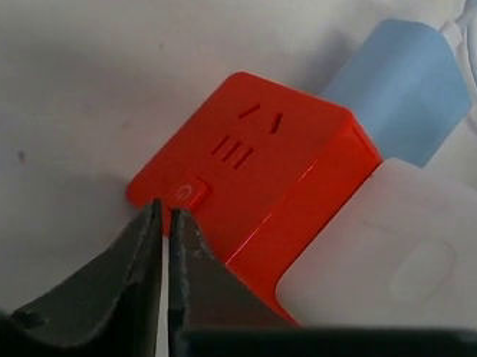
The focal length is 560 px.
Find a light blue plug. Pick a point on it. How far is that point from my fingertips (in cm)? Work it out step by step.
Where the fingertips would meet: pixel (166, 218), depth: about 14.9 cm
Light blue plug: pixel (403, 86), depth: about 17.2 cm
Ahead = object depth - fingertip depth = 17.2 - 14.9 = 2.3 cm
Right of the fingertips: about 7.1 cm
Down from the fingertips: about -3.7 cm
Distance = sqrt(ahead^2 + right^2 + down^2) = sqrt(2.3^2 + 7.1^2 + (-3.7)^2) = 8.3 cm
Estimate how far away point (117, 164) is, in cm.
18.5
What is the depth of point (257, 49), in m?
0.198
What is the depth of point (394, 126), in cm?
17.3
